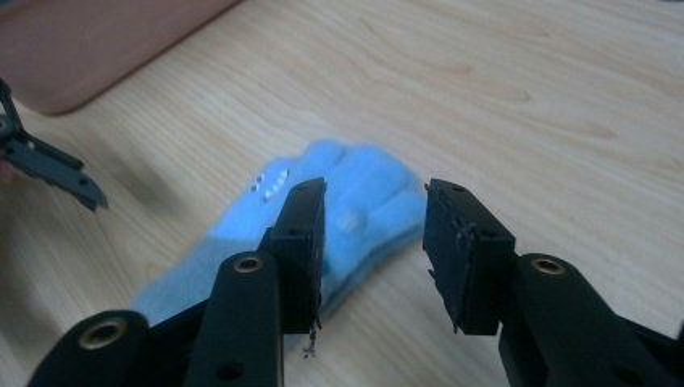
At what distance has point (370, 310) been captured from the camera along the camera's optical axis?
164 mm

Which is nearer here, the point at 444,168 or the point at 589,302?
the point at 589,302

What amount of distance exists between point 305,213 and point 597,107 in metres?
0.216

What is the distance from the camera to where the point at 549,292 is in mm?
63

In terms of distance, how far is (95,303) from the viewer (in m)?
0.177

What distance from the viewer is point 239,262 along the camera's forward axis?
2.77 inches

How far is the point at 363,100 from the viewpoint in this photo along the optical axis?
230 millimetres

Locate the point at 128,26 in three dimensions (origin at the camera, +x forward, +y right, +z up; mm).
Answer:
(242, -148, 116)

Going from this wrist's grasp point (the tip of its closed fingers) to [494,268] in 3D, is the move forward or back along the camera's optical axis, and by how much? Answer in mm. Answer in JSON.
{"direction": "back", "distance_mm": 39}

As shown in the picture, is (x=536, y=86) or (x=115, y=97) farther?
(x=115, y=97)

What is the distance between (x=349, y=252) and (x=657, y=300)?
0.138 metres

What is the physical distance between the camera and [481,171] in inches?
7.69

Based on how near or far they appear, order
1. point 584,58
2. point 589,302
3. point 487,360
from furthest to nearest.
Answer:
1. point 584,58
2. point 487,360
3. point 589,302

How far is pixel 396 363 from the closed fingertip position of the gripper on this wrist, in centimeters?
7.9

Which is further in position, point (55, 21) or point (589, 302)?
point (55, 21)

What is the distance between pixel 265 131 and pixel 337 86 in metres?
0.059

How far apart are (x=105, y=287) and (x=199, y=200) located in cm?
6.4

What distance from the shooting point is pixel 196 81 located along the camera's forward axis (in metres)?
0.254

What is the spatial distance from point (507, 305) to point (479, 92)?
0.186 metres

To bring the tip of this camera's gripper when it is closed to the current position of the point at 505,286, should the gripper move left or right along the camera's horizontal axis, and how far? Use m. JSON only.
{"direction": "right", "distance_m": 0.025}

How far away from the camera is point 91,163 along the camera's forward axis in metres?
0.224

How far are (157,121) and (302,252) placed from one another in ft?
0.692

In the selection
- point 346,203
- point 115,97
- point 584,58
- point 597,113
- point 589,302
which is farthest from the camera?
point 115,97

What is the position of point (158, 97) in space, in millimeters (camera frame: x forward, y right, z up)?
(249, -130, 68)

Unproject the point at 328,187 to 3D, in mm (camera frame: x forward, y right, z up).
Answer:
(186, -7, 3)

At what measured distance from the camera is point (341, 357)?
0.507 feet

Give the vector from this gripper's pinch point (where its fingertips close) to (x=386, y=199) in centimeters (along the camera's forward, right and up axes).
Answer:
(6.6, 1.4, 0.3)
